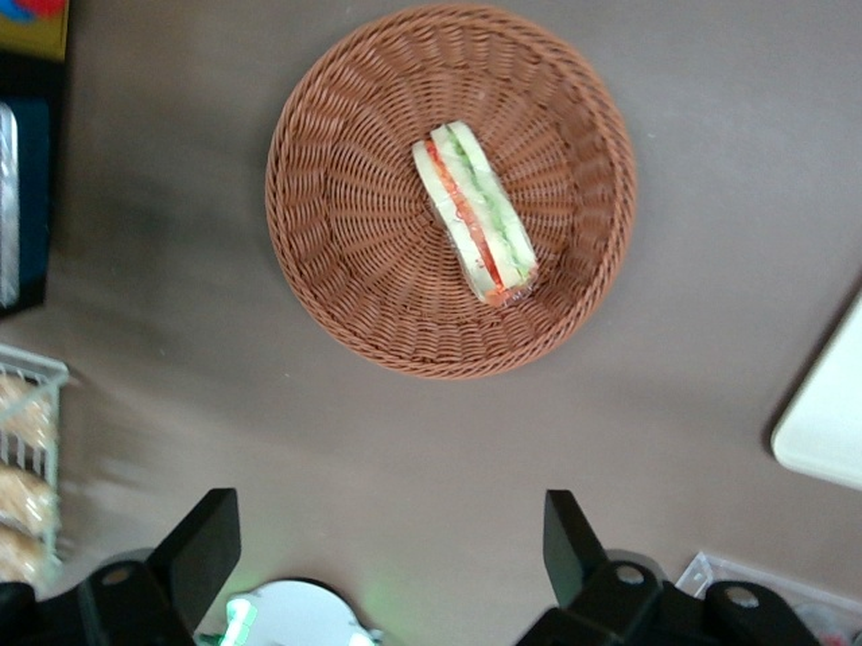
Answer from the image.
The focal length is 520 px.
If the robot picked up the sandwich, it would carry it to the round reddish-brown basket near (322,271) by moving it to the left in the frame.
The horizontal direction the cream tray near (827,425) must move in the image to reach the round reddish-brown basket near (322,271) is left.
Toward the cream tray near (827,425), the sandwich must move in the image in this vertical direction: down.
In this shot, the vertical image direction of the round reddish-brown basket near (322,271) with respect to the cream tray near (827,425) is up.
